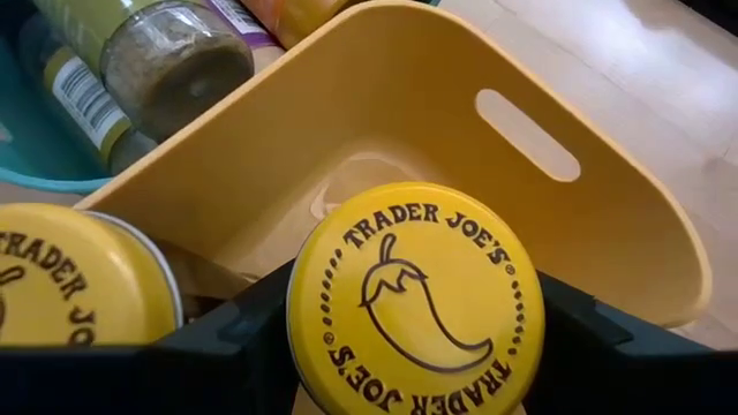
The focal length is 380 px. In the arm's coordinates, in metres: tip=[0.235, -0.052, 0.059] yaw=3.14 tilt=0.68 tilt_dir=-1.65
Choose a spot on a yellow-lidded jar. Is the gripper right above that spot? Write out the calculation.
Yellow-lidded jar: pixel (415, 301)
Spot straight below the gripper: (403, 272)
Offset right in the picture ≈ -0.004 m
Offset up in the picture ≈ -0.011 m
Picture right, in the arm's axes = (cos(yaw), sin(yaw)) = (cos(3.14), sin(3.14)) = (-1.000, 0.002)
Picture up, in the arm's axes = (-sin(yaw), cos(yaw)) = (-0.002, -1.000)
Move = offset right * picture right + offset up * picture up = -0.004 * (-1.000, 0.002) + (-0.011) * (-0.002, -1.000) = (0.004, 0.011) m
Target = tip + move = (0.235, -0.052) + (0.004, 0.011) = (0.239, -0.041) m
Distance to move = sqrt(0.004^2 + 0.011^2) = 0.012 m
Lined up (within 0.02 m)? 0.012 < 0.02, so yes
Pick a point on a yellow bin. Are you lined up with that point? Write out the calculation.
Yellow bin: pixel (542, 196)
Spot straight below the gripper: (403, 272)
Offset right in the picture ≈ 0.058 m
Offset up in the picture ≈ 0.033 m
Picture right, in the arm's axes = (cos(yaw), sin(yaw)) = (cos(3.14), sin(3.14)) = (-1.000, 0.002)
Picture up, in the arm's axes = (-sin(yaw), cos(yaw)) = (-0.002, -1.000)
Move = offset right * picture right + offset up * picture up = 0.058 * (-1.000, 0.002) + 0.033 * (-0.002, -1.000) = (-0.058, -0.033) m
Target = tip + move = (0.235, -0.052) + (-0.058, -0.033) = (0.177, -0.085) m
Distance to move = sqrt((-0.058)^2 + (-0.033)^2) = 0.067 m
Lined up (within 0.02 m)? 0.067 >= 0.02, so no
